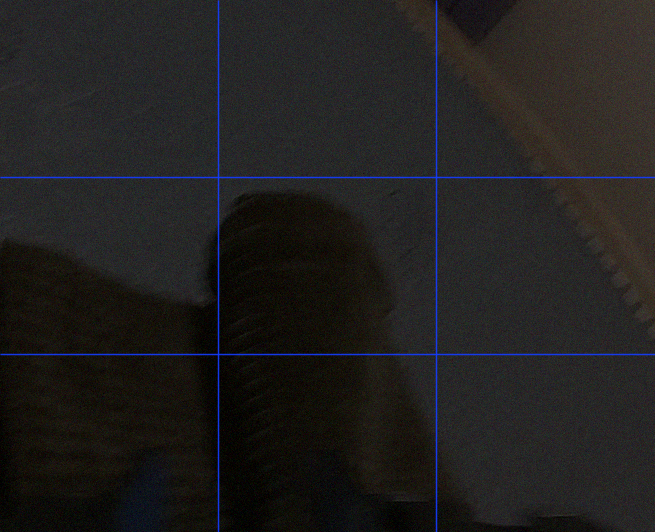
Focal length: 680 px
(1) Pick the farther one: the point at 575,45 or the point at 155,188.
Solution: Given the point at 575,45 and the point at 155,188, the farther one from the lens is the point at 575,45.
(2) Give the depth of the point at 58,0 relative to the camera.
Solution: The point at 58,0 lies at roughly 50.8 centimeters from the camera.
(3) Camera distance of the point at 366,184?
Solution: The point at 366,184 has a depth from the camera of 61.5 centimeters.
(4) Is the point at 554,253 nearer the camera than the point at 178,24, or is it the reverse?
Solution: Between the point at 554,253 and the point at 178,24, the one that comes first in depth is the point at 178,24.
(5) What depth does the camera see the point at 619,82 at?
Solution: Relative to the camera, the point at 619,82 sits at a depth of 143.7 centimeters.
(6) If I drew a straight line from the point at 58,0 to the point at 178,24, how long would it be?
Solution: Going straight from the point at 58,0 to the point at 178,24 covers 13.4 centimeters.
